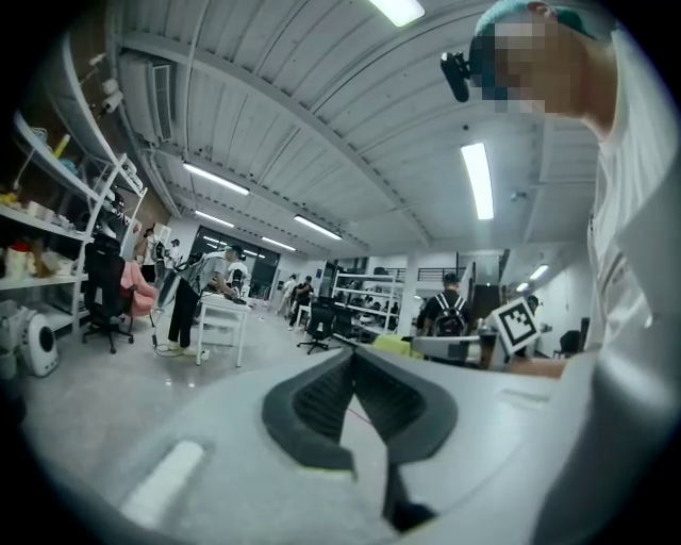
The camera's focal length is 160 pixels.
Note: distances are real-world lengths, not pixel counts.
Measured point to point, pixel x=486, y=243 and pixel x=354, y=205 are 3.2 meters apart.
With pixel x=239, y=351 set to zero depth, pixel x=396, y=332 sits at 2.1 meters.
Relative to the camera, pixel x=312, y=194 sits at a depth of 3.1 meters.
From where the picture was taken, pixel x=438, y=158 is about 1.7 meters away.
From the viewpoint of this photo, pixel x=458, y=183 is 2.0 meters away.
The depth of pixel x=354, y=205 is 3.3 meters.
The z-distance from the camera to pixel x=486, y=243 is 3.0 meters.
